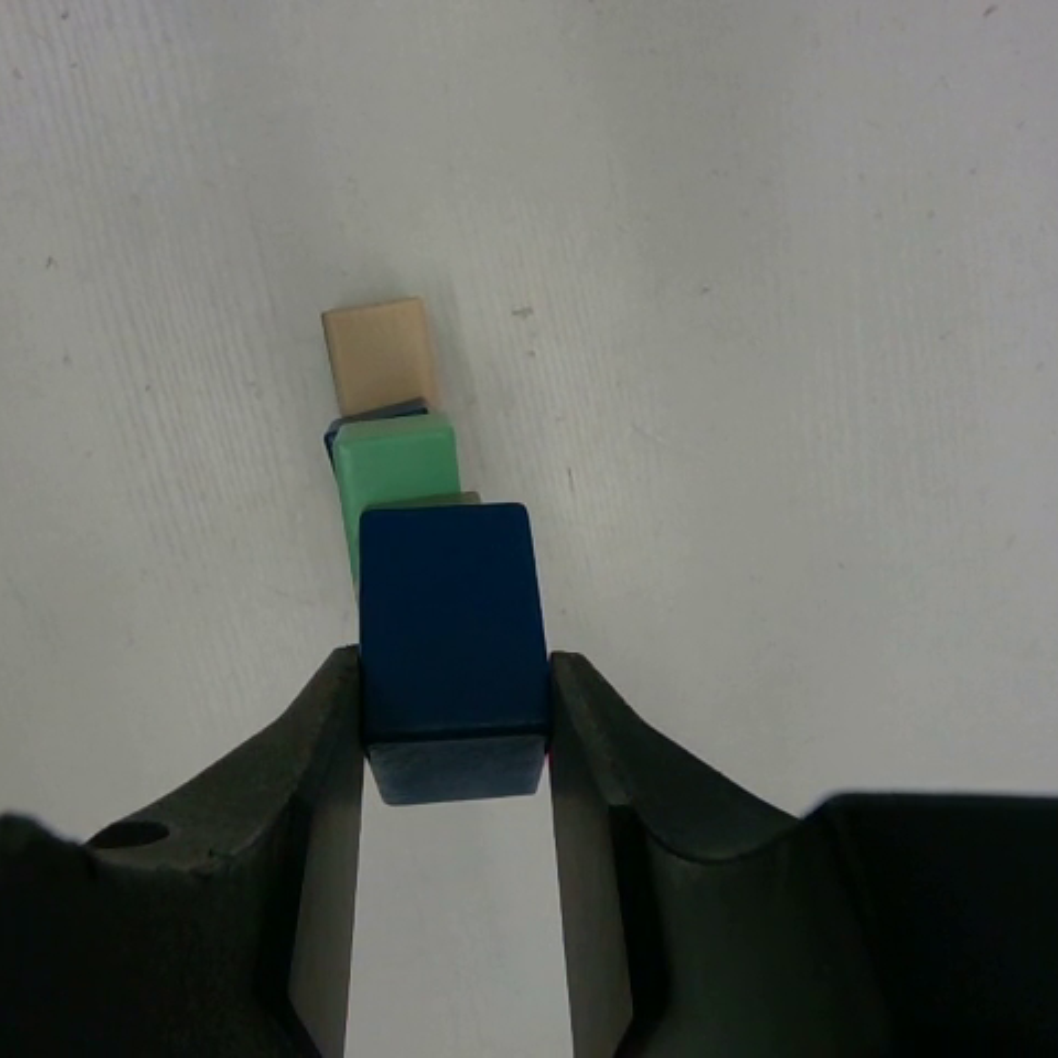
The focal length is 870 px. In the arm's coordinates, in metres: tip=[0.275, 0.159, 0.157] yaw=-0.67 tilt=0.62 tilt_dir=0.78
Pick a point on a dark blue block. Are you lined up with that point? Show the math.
Dark blue block: at (448, 620)
Going straight down, the gripper lands at: (465, 646)
Offset right in the image ≈ -0.003 m
Offset up in the image ≈ 0.008 m
Image right, in the arm's axes = (cos(yaw), sin(yaw)) = (cos(-0.67), sin(-0.67)) = (0.784, -0.621)
Image up, in the arm's axes = (-sin(yaw), cos(yaw)) = (0.621, 0.784)
Move = offset right · image right + offset up · image up = -0.003 · (0.784, -0.621) + 0.008 · (0.621, 0.784) = (0.003, 0.008) m
Target = tip + move = (0.275, 0.159) + (0.003, 0.008) = (0.278, 0.167) m
Length of the move = √(0.003² + 0.008²) = 0.009 m
Lined up (within 0.02 m)? 0.009 < 0.02, so yes
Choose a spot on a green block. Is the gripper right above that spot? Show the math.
Green block: at (395, 463)
Going straight down, the gripper lands at: (465, 646)
Offset right in the image ≈ -0.012 m
Offset up in the image ≈ 0.020 m
Image right, in the arm's axes = (cos(yaw), sin(yaw)) = (cos(-0.67), sin(-0.67)) = (0.784, -0.621)
Image up, in the arm's axes = (-sin(yaw), cos(yaw)) = (0.621, 0.784)
Move = offset right · image right + offset up · image up = -0.012 · (0.784, -0.621) + 0.020 · (0.621, 0.784) = (0.003, 0.023) m
Target = tip + move = (0.275, 0.159) + (0.003, 0.023) = (0.278, 0.182) m
Length of the move = √(0.003² + 0.023²) = 0.023 m
Lined up (within 0.02 m)? 0.023 ≥ 0.02, so no
